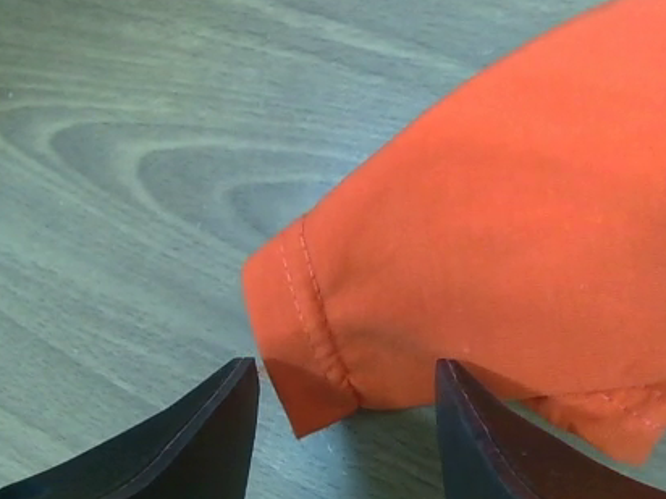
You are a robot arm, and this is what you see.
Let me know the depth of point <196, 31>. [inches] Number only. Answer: 7.4
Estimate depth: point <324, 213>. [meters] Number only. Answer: 0.156
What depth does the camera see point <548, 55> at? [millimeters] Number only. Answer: 137
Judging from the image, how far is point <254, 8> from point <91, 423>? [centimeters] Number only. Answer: 13.1
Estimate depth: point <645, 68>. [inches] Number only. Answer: 5.0
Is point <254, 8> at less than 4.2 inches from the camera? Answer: no
